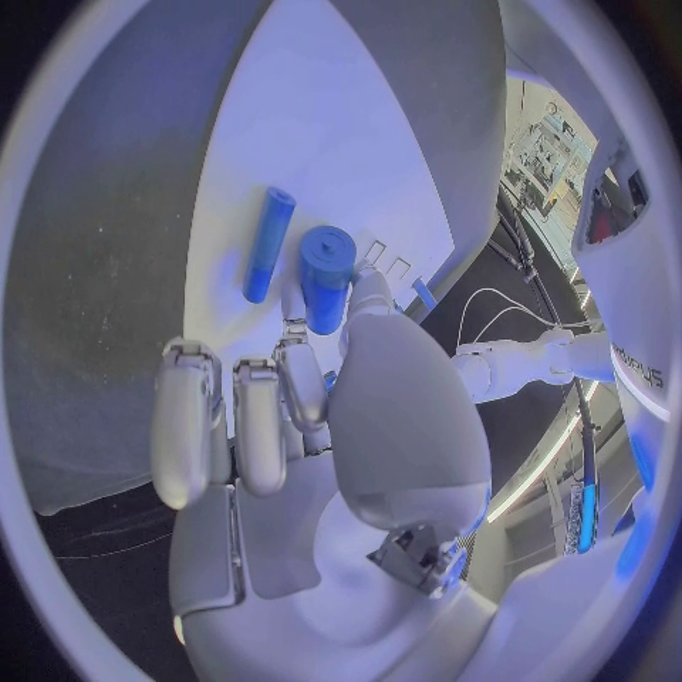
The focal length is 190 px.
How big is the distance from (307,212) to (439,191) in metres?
0.153

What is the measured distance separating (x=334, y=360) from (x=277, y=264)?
0.742 feet

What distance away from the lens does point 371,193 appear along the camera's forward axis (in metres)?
0.114

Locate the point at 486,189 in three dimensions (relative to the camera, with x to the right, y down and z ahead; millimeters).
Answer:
(260, -206, 227)

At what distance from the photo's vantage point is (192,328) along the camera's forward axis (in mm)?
101

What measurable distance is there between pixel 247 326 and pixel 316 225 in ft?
0.250

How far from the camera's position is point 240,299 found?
0.113 metres

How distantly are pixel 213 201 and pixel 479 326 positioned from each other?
32.62 inches

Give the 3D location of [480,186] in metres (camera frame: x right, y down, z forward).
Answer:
(0.226, -0.190, 0.208)

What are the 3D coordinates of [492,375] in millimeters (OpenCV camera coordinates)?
(342, 62, 330)

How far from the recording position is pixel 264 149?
62mm

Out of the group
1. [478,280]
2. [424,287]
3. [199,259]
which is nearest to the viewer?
[199,259]

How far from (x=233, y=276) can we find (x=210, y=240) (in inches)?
0.95

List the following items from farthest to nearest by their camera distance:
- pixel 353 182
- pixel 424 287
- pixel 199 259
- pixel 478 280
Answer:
pixel 478 280
pixel 424 287
pixel 353 182
pixel 199 259

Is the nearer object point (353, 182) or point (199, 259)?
point (199, 259)

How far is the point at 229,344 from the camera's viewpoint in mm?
134

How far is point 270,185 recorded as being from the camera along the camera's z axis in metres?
0.076

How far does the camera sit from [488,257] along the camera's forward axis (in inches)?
22.10

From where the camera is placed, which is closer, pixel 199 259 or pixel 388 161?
pixel 199 259

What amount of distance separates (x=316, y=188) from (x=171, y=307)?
0.098m

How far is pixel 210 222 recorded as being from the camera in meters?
0.070

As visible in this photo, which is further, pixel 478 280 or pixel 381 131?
pixel 478 280

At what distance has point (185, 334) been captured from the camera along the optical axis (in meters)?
0.100
